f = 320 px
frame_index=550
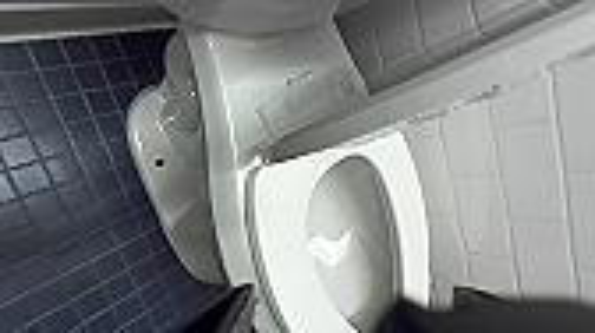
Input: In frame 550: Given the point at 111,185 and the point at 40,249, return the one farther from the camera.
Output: the point at 111,185
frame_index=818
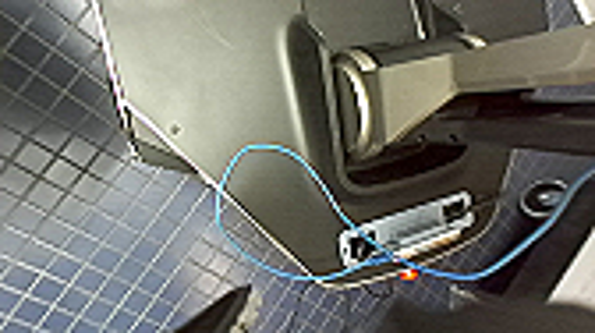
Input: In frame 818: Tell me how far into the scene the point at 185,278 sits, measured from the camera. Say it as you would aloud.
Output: seventy-one centimetres
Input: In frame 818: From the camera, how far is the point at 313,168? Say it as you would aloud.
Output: forty centimetres
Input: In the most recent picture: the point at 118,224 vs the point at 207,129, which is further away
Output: the point at 118,224
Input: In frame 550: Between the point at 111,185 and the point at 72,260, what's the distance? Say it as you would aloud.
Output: sixteen centimetres
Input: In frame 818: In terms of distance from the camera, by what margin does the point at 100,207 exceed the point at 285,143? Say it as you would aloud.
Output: twenty-four centimetres
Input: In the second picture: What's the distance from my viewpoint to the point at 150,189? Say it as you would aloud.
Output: sixty-five centimetres
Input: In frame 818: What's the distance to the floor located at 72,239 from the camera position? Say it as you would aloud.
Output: sixty-one centimetres
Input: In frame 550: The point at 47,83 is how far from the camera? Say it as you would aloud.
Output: fifty-nine centimetres
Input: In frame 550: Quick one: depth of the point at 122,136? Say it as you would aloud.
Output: sixty-seven centimetres
